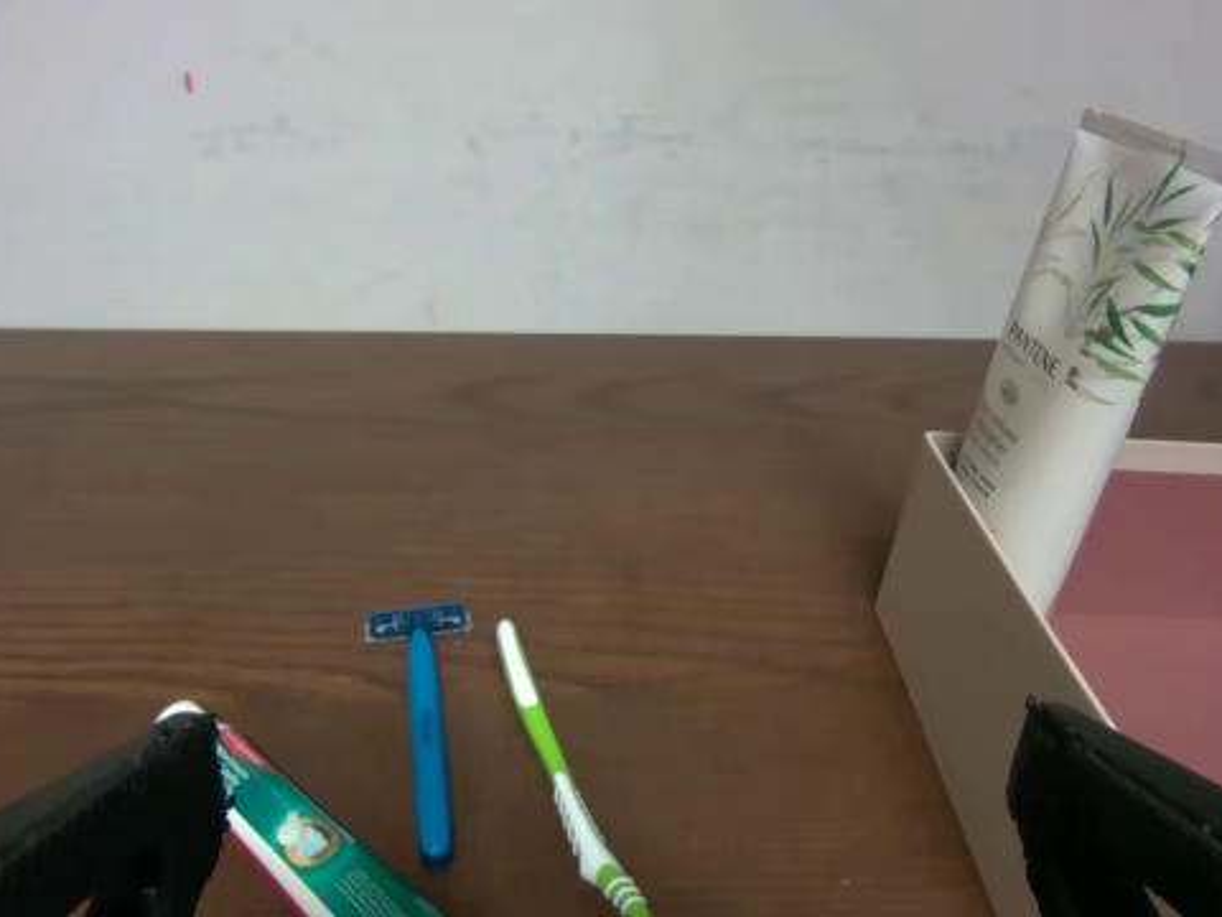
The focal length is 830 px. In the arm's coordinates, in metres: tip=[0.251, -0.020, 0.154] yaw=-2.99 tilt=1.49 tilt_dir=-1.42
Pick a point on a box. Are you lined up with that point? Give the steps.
Box: at (1220, 640)
Where the gripper would land if lowered vertically: below the image
Error right in the image ~ 0.285 m
Error up in the image ~ 0.206 m
Image right, in the arm's axes = (cos(yaw), sin(yaw)) = (cos(-2.99), sin(-2.99)) = (-0.989, -0.151)
Image up, in the arm's axes = (-sin(yaw), cos(yaw)) = (0.151, -0.989)
Move = error right * image right + error up * image up = 0.285 * (-0.989, -0.151) + 0.206 * (0.151, -0.989) = (-0.251, -0.247) m
Target = tip + move = (0.251, -0.020) + (-0.251, -0.247) = (0.000, -0.267) m
Length of the move = sqrt((-0.251)**2 + (-0.247)**2) = 0.352 m
Lined up (within 0.02 m)? 0.352 >= 0.02, so no
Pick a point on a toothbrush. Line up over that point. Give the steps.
Toothbrush: at (604, 874)
Where the gripper would land if lowered vertically: below the image
Error right in the image ~ 0.012 m
Error up in the image ~ 0.084 m
Image right, in the arm's axes = (cos(yaw), sin(yaw)) = (cos(-2.99), sin(-2.99)) = (-0.989, -0.151)
Image up, in the arm's axes = (-sin(yaw), cos(yaw)) = (0.151, -0.989)
Move = error right * image right + error up * image up = 0.012 * (-0.989, -0.151) + 0.084 * (0.151, -0.989) = (0.001, -0.085) m
Target = tip + move = (0.251, -0.020) + (0.001, -0.085) = (0.252, -0.105) m
Length of the move = sqrt(0.001**2 + (-0.085)**2) = 0.085 m
Lined up to begin with (within 0.02 m)? 0.085 >= 0.02, so no
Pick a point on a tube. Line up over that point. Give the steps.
Tube: at (1146, 182)
Where the gripper would land if lowered vertically: below the image
Error right in the image ~ 0.150 m
Error up in the image ~ 0.171 m
Image right, in the arm's axes = (cos(yaw), sin(yaw)) = (cos(-2.99), sin(-2.99)) = (-0.989, -0.151)
Image up, in the arm's axes = (-sin(yaw), cos(yaw)) = (0.151, -0.989)
Move = error right * image right + error up * image up = 0.150 * (-0.989, -0.151) + 0.171 * (0.151, -0.989) = (-0.123, -0.192) m
Target = tip + move = (0.251, -0.020) + (-0.123, -0.192) = (0.128, -0.212) m
Length of the move = sqrt((-0.123)**2 + (-0.192)**2) = 0.228 m
Lined up to begin with (within 0.02 m)? 0.228 >= 0.02, so no
